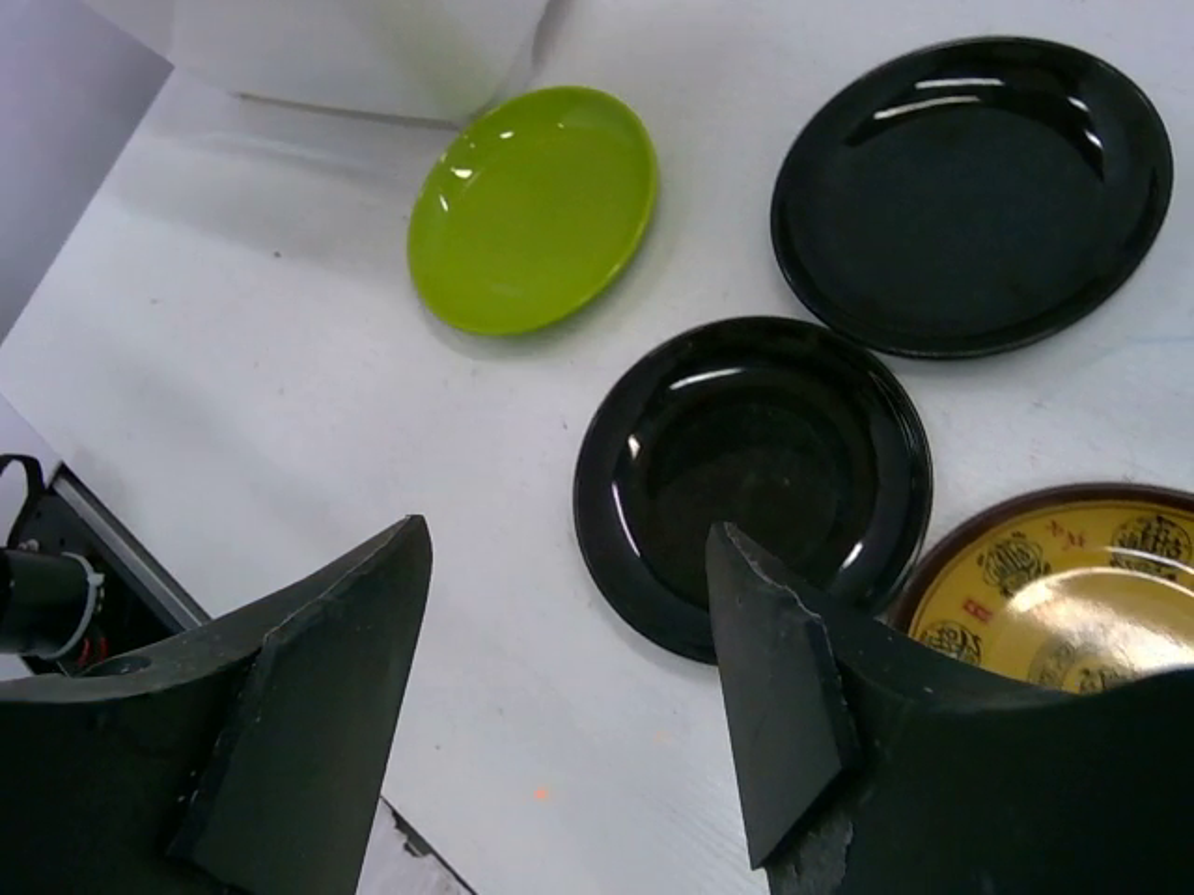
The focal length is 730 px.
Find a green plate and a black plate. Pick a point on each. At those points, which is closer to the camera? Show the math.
Green plate: pixel (532, 209), depth ≈ 40.7 cm
Black plate: pixel (976, 191), depth ≈ 30.8 cm
Compare the depths: 30.8 < 40.7
Answer: black plate
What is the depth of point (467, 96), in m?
0.402
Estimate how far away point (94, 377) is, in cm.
54.5
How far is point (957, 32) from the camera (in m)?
0.338
